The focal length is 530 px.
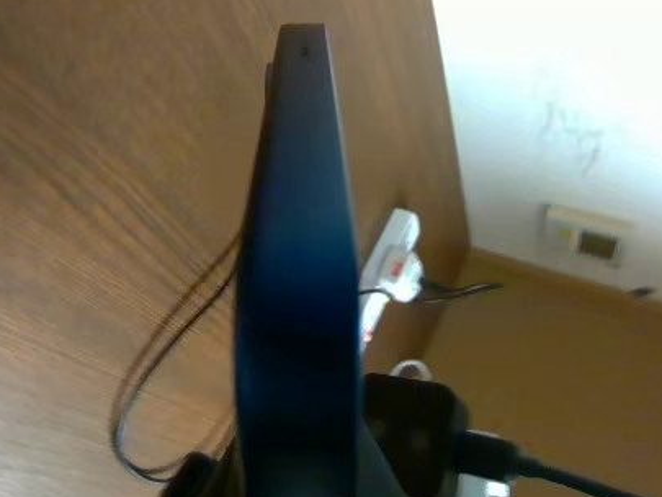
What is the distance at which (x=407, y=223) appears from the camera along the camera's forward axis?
2.182 ft

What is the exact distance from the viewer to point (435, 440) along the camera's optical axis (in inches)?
8.12

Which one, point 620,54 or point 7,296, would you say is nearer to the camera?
point 7,296

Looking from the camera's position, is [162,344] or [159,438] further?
[159,438]

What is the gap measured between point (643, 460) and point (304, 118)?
1.00 m

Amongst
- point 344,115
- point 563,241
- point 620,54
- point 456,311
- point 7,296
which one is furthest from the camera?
point 456,311

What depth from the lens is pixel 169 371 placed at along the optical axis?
0.39m

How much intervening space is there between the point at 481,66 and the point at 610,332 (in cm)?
57.9

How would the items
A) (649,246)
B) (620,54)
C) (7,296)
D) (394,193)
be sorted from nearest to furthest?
(7,296) < (620,54) < (394,193) < (649,246)

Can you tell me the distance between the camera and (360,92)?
0.51 meters

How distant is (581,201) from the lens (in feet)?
2.59

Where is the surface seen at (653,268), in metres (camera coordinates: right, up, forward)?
(0.509, -0.032, 0.858)

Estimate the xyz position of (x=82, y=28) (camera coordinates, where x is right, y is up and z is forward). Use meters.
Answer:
(-0.123, 0.109, 0.253)

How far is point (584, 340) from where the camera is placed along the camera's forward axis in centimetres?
96.4

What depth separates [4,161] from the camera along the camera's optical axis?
0.24 meters

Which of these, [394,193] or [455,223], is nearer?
[394,193]

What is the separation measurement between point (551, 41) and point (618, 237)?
38.8cm

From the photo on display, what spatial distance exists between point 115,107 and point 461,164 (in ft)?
2.12

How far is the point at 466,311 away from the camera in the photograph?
104.1 cm

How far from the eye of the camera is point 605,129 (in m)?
0.64

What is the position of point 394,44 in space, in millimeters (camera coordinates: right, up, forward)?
(65, 208, 540)

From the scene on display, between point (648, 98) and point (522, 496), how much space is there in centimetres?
63.6

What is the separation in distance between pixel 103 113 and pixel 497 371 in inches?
34.20
